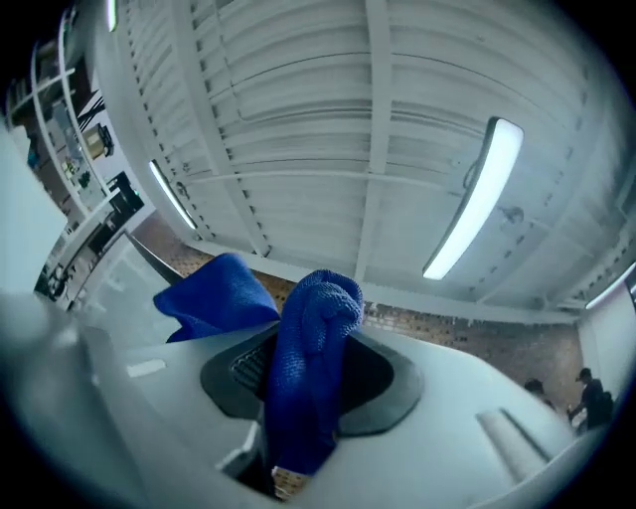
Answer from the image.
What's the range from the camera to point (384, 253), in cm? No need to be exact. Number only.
139
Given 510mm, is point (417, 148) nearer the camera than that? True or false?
False
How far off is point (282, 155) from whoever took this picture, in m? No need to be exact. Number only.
1.02
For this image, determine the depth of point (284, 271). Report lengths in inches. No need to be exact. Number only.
75
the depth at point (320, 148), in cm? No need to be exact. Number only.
91
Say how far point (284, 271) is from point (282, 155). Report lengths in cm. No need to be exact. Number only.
132
